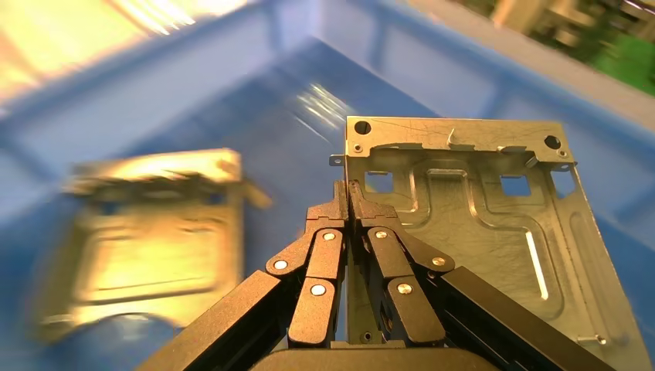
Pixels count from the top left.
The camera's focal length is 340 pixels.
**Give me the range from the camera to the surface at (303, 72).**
326 mm

